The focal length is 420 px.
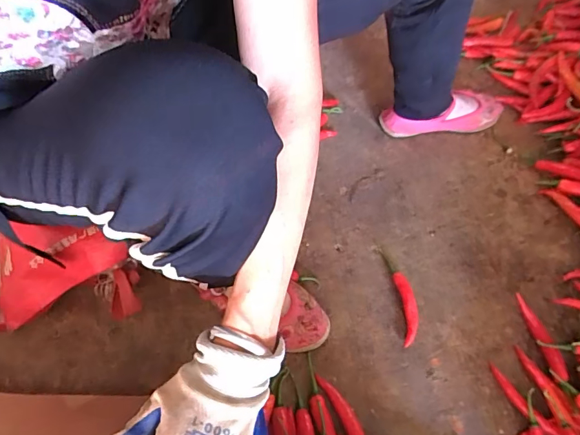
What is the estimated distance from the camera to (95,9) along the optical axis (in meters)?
0.262

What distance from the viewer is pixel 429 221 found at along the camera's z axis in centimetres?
68.6

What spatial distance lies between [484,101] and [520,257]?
30.4cm

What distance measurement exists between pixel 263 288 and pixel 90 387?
0.341 metres

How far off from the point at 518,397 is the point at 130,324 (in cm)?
51.5

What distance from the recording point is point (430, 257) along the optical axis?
0.650 m

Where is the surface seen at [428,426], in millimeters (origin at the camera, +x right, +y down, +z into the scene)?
(172, 260, 520)

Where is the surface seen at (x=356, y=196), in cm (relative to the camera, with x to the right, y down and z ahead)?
(11.3, -3.5, 70.5)

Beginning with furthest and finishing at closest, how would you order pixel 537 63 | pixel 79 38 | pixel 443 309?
pixel 537 63
pixel 443 309
pixel 79 38

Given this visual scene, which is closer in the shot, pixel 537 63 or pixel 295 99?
pixel 295 99

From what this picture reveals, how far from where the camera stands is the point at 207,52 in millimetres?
229

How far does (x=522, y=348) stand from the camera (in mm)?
572

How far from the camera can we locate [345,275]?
2.056 feet

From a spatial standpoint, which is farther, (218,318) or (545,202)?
(545,202)

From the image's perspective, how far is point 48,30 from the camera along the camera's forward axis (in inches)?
10.38

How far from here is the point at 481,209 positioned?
702mm

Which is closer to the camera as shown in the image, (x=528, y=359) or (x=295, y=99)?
(x=295, y=99)

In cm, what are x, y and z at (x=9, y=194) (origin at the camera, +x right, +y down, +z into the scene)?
(-23.4, -1.9, 34.9)

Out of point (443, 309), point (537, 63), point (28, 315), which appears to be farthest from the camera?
point (537, 63)

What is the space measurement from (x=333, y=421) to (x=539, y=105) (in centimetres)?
70.4

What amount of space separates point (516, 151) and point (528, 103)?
112mm

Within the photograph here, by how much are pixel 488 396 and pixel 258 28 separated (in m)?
0.522

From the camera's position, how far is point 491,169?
0.755 metres
